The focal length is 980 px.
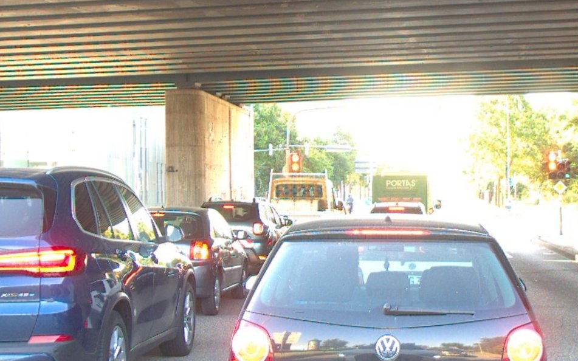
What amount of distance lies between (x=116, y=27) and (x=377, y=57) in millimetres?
7568

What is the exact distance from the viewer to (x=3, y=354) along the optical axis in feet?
20.7

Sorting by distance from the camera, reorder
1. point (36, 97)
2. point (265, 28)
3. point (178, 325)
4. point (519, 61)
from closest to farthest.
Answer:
point (178, 325), point (265, 28), point (519, 61), point (36, 97)

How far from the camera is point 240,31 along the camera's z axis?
21444mm

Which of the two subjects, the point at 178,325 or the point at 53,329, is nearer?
the point at 53,329

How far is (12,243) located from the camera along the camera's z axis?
636cm

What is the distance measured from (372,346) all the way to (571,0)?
15.4 meters

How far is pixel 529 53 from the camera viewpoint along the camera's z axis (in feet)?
82.1

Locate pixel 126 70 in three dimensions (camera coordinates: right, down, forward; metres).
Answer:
(-4.55, -2.95, 28.22)

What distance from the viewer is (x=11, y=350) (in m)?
6.36

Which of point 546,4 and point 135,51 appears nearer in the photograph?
point 546,4

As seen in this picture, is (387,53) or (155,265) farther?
(387,53)

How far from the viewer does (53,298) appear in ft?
21.1

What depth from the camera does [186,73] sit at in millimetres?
28736

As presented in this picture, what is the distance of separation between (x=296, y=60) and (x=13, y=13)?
8.77 m

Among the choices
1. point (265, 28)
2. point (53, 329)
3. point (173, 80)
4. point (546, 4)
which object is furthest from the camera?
point (173, 80)

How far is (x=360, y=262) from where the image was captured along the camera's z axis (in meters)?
4.61

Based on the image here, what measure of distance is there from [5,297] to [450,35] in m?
17.2

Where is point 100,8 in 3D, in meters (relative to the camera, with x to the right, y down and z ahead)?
(-3.53, -3.08, 18.90)

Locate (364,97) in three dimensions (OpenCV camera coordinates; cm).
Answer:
(282, -295, 3642)

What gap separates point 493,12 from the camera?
19.4 meters

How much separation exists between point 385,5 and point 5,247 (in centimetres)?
1322

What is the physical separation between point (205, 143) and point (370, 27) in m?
11.0
